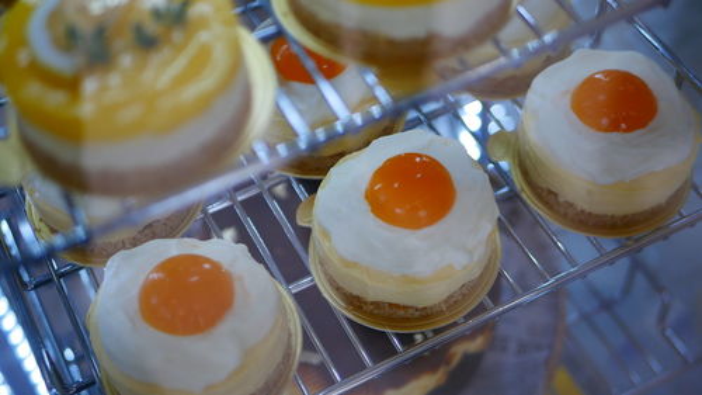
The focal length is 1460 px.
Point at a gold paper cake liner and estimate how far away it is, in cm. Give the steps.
Location: (553, 215)
Edges: (489, 152), (660, 225)
Apparent size = √((660 − 489)² + (225 − 152)²) = 186 px
Physical size ≈ 8.2 cm
Depth = focal length × physical size ÷ apparent size = 1460 × 8.2 ÷ 186 = 64.4 cm
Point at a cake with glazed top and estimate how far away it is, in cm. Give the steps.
Location: (405, 234)
Edges: (375, 326), (435, 137)
Apparent size = √((435 − 375)² + (326 − 137)²) = 198 px
Physical size ≈ 8.1 cm
Depth = focal length × physical size ÷ apparent size = 1460 × 8.1 ÷ 198 = 59.7 cm
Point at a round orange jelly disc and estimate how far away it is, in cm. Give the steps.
Location: (186, 295)
Edges: (139, 307), (233, 283)
Apparent size = √((233 − 139)² + (307 − 283)²) = 97 px
Physical size ≈ 3.8 cm
Depth = focal length × physical size ÷ apparent size = 1460 × 3.8 ÷ 97 = 57.2 cm
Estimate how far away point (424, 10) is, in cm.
48.1
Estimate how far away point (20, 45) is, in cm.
45.7
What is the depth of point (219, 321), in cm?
56.2
